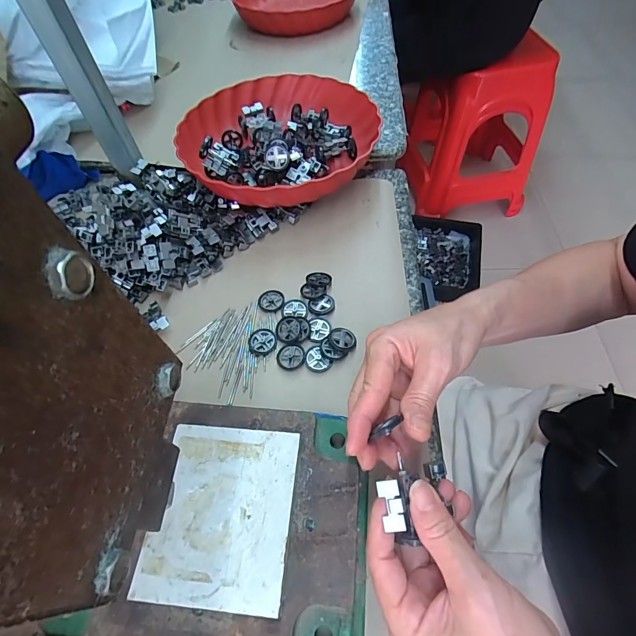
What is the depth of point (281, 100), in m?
0.438
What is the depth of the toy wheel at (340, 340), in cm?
36.2
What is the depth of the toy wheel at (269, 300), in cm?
39.5
